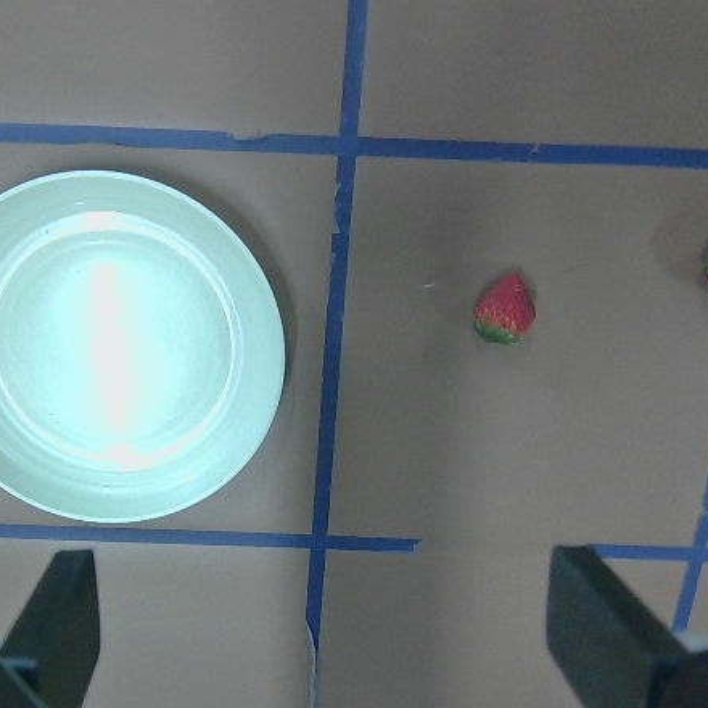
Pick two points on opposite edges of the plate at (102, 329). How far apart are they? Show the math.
True size ~ 19.7 cm
Opposite edges: (102, 171), (102, 520)
Apparent size = 520 - 171 = 349 px
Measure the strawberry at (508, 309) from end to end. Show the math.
True size ~ 3.4 cm
Opposite edges: (482, 337), (527, 291)
Apparent size = sqrt((527 - 482)**2 + (337 - 291)**2) = 64 px
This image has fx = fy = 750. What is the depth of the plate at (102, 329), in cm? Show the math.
Distance from the camera = focal length * true size / apparent size = 750 * 19.7 / 349 = 42.3 cm
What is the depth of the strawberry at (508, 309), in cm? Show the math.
Distance from the camera = focal length * true size / apparent size = 750 * 3.4 / 64 = 39.8 cm
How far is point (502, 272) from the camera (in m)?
0.418
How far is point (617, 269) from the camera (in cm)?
41.7
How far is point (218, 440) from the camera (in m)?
0.433
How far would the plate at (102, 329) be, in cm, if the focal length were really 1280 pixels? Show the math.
Distance from the camera = focal length * true size / apparent size = 1280 * 19.7 / 349 = 72.3 cm
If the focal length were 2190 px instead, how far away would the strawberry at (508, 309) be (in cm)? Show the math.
Distance from the camera = focal length * true size / apparent size = 2190 * 3.4 / 64 = 116.3 cm
